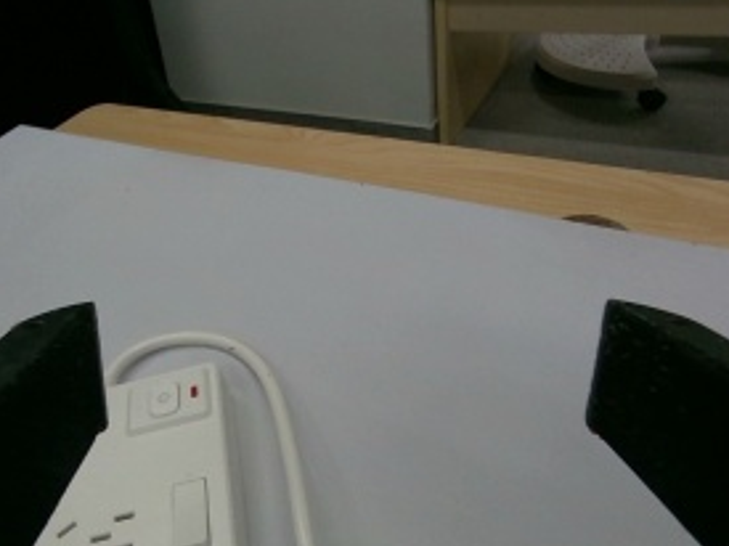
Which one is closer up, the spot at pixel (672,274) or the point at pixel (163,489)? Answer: the point at pixel (163,489)
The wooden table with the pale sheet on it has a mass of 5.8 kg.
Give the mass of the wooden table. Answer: 5.8 kg
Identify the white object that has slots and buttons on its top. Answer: It is a power strip.
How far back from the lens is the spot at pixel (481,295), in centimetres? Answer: 32.0cm
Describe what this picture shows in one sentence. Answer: A white power strip with a curved cable lies on a pale sheet covering a wooden table, between two dark gripper fingers.
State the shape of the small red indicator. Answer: Small rectangle
